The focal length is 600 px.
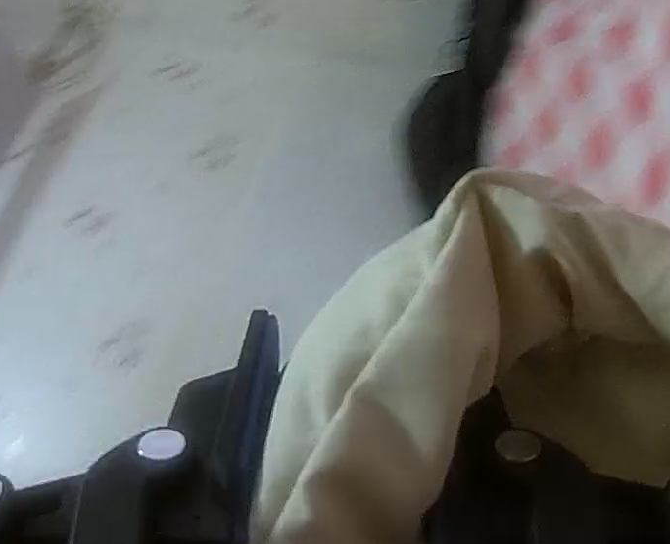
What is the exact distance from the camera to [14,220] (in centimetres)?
132.2

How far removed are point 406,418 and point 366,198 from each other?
123.4cm

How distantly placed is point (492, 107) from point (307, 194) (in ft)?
1.527

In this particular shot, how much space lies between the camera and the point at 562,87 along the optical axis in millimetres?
792

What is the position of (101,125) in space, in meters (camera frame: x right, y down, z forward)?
(-0.608, -0.364, 1.440)

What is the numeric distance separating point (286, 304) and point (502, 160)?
50.1 centimetres

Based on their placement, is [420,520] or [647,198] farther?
[647,198]

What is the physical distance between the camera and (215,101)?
1.451 meters

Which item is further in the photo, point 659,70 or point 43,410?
point 43,410

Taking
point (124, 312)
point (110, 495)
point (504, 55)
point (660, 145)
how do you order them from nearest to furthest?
1. point (110, 495)
2. point (660, 145)
3. point (504, 55)
4. point (124, 312)

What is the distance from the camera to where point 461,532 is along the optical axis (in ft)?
0.237

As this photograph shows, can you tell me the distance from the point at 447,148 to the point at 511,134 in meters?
0.146

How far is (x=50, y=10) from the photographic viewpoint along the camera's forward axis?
1.511 m

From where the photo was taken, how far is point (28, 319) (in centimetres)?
120.3

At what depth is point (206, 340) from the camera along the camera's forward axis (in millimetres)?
1165

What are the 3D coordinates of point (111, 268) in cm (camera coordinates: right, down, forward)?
(-48.7, 0.3, 125.3)

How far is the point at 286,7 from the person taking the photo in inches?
55.03

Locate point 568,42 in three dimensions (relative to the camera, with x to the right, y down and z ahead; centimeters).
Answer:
(34.3, -32.4, 78.0)

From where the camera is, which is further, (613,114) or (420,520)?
(613,114)

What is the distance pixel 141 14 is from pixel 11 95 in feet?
1.435

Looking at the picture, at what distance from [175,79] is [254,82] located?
0.721 ft

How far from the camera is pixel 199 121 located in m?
1.424

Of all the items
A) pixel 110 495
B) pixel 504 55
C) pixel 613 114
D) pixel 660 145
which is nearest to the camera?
pixel 110 495
